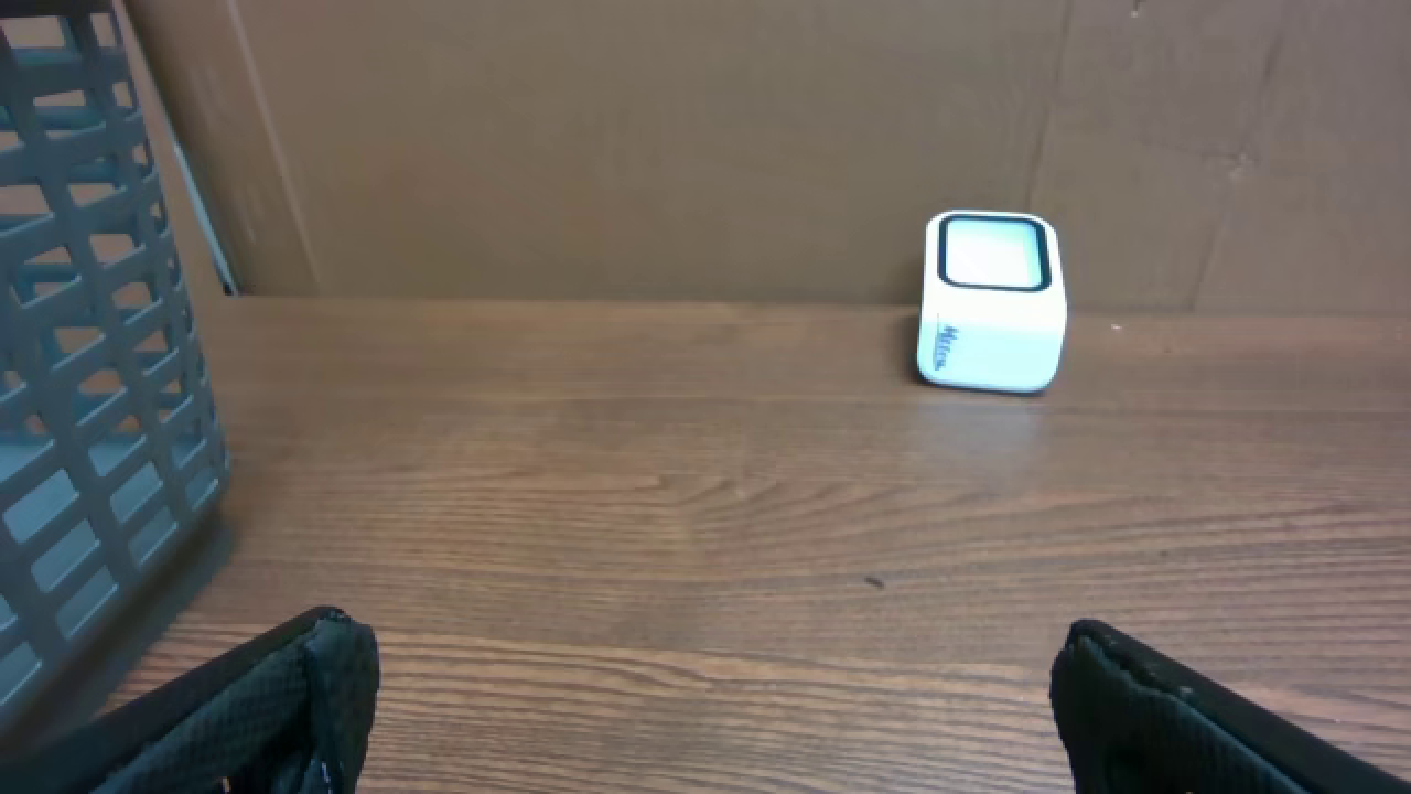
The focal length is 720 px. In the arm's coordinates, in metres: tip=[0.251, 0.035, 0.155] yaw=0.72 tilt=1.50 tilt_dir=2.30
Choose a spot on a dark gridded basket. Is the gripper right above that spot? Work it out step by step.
Dark gridded basket: pixel (115, 470)
Going straight down, the gripper lands: below the image
Gap right in the image ~ -0.231 m
Gap up in the image ~ 0.156 m
Image right, in the arm's axes = (cos(yaw), sin(yaw)) = (cos(0.72), sin(0.72)) = (0.752, 0.659)
Image up, in the arm's axes = (-sin(yaw), cos(yaw)) = (-0.659, 0.752)
Move = gap right * image right + gap up * image up = -0.231 * (0.752, 0.659) + 0.156 * (-0.659, 0.752) = (-0.277, -0.035) m
Target = tip + move = (0.251, 0.035) + (-0.277, -0.035) = (-0.026, 0.000) m
Distance to move = sqrt((-0.277)**2 + (-0.035)**2) = 0.279 m
Lined up (within 0.02 m)? 0.279 >= 0.02, so no
